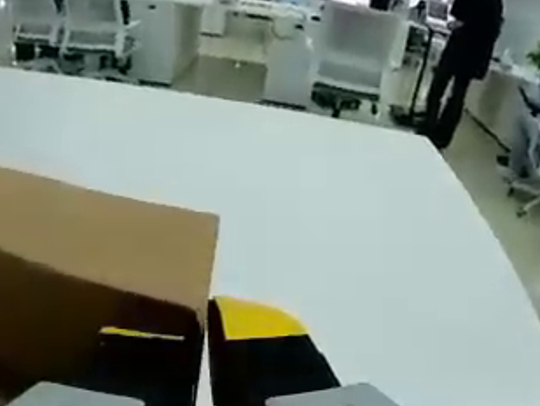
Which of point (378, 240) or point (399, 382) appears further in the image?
point (378, 240)

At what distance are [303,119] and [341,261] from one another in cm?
45.3

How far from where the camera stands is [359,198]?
1.998 ft

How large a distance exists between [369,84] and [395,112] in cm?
129.7

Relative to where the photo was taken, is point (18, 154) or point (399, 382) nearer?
point (399, 382)

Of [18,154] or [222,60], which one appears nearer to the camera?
[18,154]

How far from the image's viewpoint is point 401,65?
3.762 meters

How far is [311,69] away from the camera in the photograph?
6.745ft

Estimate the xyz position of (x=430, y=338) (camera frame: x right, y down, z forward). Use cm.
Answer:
(19.6, 16.6, 39.2)

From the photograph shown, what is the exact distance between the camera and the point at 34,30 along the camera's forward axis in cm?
218.3

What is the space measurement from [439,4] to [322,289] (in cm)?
315.2

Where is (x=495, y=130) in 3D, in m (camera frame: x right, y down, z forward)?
(2.412, -0.608, 3.314)

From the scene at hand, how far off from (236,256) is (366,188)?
29.7 centimetres

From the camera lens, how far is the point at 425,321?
0.413 m

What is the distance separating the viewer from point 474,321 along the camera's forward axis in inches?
16.60

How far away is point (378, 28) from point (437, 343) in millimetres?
1897

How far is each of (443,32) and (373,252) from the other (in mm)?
2916

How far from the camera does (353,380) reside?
0.334 m

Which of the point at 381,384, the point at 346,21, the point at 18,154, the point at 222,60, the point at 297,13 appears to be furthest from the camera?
the point at 222,60

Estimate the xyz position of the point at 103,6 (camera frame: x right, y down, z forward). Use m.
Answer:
(-1.170, -1.411, 2.188)

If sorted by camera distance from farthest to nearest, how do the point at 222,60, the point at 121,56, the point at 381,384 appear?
the point at 222,60, the point at 121,56, the point at 381,384

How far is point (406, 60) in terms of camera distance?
376.9 centimetres

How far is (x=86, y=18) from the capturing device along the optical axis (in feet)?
7.243
